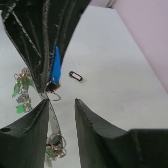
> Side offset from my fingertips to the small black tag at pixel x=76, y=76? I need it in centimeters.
4.8 cm right
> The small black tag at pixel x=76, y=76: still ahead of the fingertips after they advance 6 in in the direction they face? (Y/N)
Y
